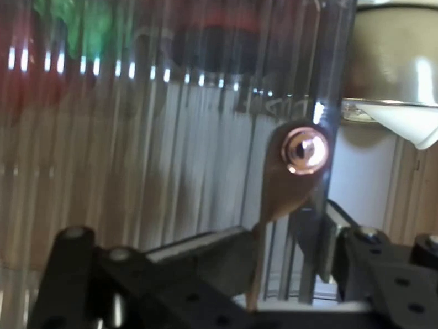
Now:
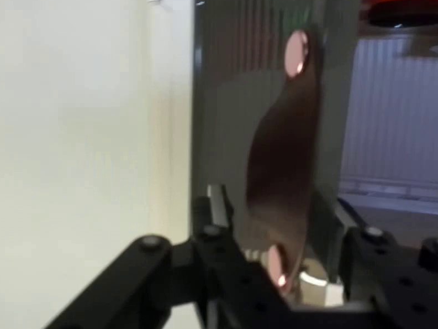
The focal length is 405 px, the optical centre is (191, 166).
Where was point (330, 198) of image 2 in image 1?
on the gripper
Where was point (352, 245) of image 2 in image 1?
on the gripper
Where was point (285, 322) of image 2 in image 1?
on the gripper
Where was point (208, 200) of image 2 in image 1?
on the gripper
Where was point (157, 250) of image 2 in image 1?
on the gripper
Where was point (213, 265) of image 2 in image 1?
on the gripper
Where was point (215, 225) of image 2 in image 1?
on the gripper
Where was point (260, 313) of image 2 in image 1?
on the gripper
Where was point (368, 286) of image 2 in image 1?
on the gripper
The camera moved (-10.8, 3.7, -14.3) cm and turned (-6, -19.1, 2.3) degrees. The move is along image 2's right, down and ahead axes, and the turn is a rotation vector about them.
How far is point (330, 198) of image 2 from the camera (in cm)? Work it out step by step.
Same point in image 1: it moves with the camera, so can't triangulate
Depth by eye: about 14.9 cm
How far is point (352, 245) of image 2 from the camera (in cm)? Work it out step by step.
Same point in image 1: it moves with the camera, so can't triangulate
Depth by eye: about 13.0 cm
